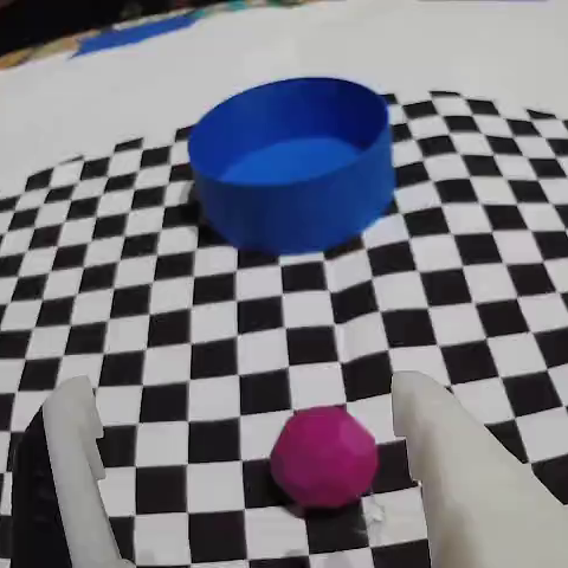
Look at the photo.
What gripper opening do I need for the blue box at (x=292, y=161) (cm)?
Maybe 9.1 centimetres.

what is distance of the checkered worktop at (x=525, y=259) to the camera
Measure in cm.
Roughly 28.6 centimetres.

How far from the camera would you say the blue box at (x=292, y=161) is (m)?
It's 0.354 metres away.

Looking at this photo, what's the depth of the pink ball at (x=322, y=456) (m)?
I'd say 0.187 metres.

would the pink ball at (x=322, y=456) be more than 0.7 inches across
yep

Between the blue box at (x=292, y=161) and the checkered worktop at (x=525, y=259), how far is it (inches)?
Approximately 5.6 inches.

